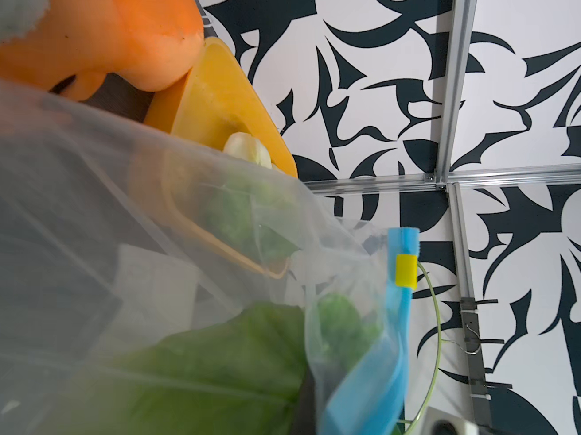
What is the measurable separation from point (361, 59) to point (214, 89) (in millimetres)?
280

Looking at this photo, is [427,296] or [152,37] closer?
[152,37]

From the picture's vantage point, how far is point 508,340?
0.606 meters

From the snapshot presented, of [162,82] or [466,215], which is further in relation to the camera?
[466,215]

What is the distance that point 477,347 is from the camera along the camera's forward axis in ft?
1.981

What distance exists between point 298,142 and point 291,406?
717 mm

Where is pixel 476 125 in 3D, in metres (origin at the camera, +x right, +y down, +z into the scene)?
(0.419, -0.193, 0.624)

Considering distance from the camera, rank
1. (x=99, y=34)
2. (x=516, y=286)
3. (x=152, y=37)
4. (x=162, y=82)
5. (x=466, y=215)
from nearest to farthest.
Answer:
(x=99, y=34)
(x=152, y=37)
(x=162, y=82)
(x=516, y=286)
(x=466, y=215)

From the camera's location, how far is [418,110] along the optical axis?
24.68 inches

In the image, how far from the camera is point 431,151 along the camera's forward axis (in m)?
0.729

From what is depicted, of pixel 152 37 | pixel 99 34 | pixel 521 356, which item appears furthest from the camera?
pixel 521 356

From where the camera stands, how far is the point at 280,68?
0.594 m

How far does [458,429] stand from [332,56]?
0.554m

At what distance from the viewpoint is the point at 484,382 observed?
22.80 inches

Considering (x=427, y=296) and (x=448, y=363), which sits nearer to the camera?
(x=448, y=363)

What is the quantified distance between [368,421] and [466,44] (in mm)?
556

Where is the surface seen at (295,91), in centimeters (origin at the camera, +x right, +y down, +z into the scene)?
(1.5, -25.5, 63.8)

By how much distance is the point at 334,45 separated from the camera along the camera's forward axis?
1.746 ft

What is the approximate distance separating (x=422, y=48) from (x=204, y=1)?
0.382m

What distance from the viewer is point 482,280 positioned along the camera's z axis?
67.0 centimetres

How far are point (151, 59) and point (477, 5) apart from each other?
46.9cm

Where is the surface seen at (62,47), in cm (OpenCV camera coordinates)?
(-17.2, -12.2, 24.2)

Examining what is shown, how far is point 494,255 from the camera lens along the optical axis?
2.239ft
